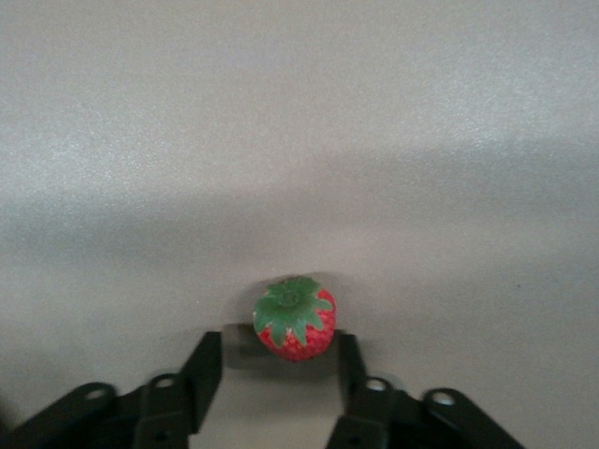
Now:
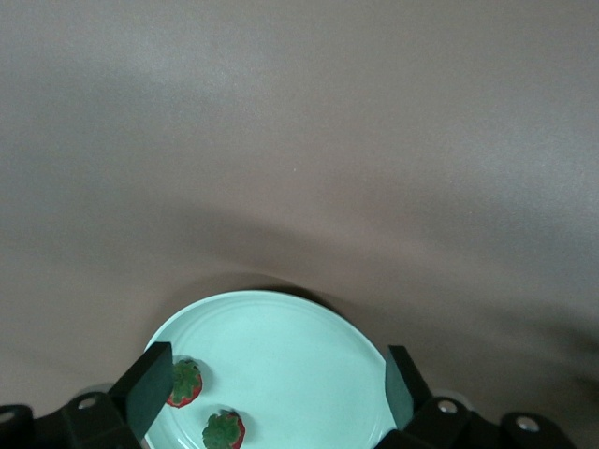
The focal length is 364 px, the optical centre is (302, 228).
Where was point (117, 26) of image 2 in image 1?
out of view
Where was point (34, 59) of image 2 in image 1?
out of view
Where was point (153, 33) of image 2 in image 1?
out of view
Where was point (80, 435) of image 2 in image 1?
on the gripper
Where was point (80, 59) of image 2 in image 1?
out of view
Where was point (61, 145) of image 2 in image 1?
out of view
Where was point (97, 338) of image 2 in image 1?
out of view
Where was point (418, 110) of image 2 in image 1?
out of view
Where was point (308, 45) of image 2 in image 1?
out of view
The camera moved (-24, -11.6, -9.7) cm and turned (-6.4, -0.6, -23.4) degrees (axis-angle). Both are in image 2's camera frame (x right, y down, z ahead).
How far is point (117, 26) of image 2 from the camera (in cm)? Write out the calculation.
Same point in image 1: out of view, so can't triangulate
Estimated depth ≈ 23.8 cm
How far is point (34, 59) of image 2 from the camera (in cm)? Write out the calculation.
Same point in image 1: out of view, so can't triangulate
Estimated depth ≈ 25.1 cm
